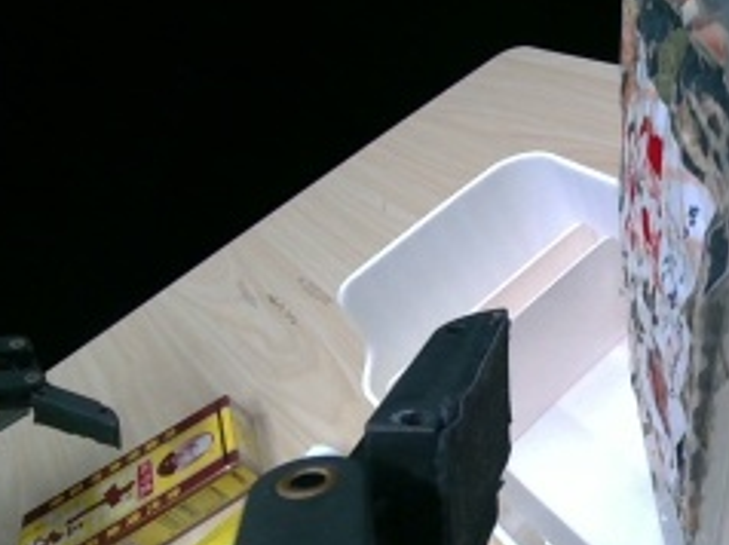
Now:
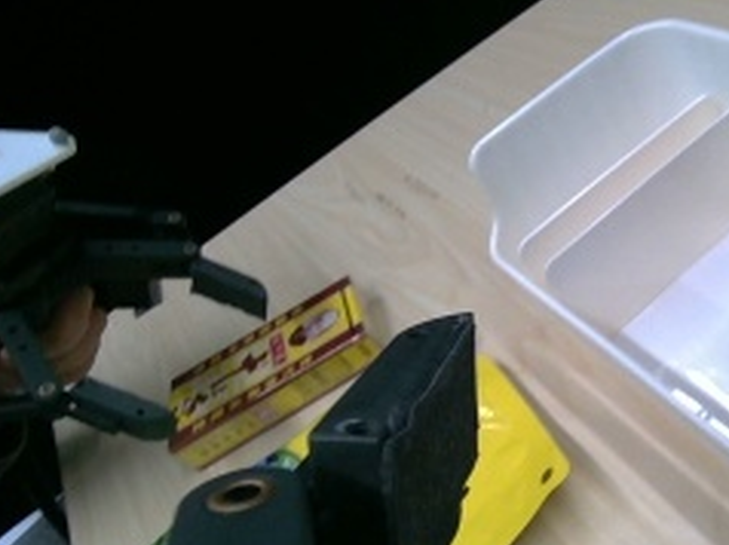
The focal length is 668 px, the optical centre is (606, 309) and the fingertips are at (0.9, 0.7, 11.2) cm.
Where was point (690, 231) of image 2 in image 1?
[567, 357]
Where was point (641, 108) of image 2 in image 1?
[522, 233]
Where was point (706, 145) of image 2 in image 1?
[584, 270]
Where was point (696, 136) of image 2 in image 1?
[577, 259]
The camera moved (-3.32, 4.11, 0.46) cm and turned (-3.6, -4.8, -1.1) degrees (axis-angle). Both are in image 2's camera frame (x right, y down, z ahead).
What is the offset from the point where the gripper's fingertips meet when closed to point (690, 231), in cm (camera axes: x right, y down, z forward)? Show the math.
In image 1: (567, 357)
Lens distortion: small
Corrected for the turn = (567, 357) rotated by (3.6, 4.8, 1.1) degrees = (623, 315)
Parallax in y = 315 - 231 = 84 px
Pixels from centre = 315 - 309 = 6 px
Depth = (focal length · move down - pixels from centre · move ahead) / parallax = (668 · 4.11 - 6 · 0.46) / 84 = (2745.48 - 2.76) / 84 = 2742.72 / 84 = 32.7 cm
Right of the camera = (x - centre x) · depth / focal length = (690 - 606) · 32.7 / 668 = 4.1 cm
Down from the camera = (y - centre y) · depth / focal length = (231 - 309) · 32.7 / 668 = -3.8 cm
Offset = (right, down, depth) - fingertips = (4.1, -3.8, 32.7) - (0.9, 0.7, 11.2) = (3.2, -4.5, 21.5) cm
Between the fingers? no
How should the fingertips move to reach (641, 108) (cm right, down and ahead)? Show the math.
In image 1: (522, 233)
Lens distortion: small
Corrected for the turn = (522, 233) rotated by (3.6, 4.8, 1.1) degrees = (580, 190)
Parallax in y = 190 - 108 = 82 px
Pixels from centre = 190 - 309 = -119 px
Depth = (focal length · move down - pixels from centre · move ahead) / parallax = (668 · 4.11 - (-119) · 0.46) / 82 = (2745.48 - (-54.74)) / 82 = 2800.22 / 82 = 34.1 cm
Right of the camera = (x - centre x) · depth / focal length = (641 - 606) · 34.1 / 668 = 1.8 cm
Down from the camera = (y - centre y) · depth / focal length = (108 - 309) · 34.1 / 668 = -10.3 cm
Offset = (right, down, depth) - fingertips = (1.8, -10.3, 34.1) - (0.9, 0.7, 11.2) = (0.9, -11.0, 22.9) cm
Between the fingers? no
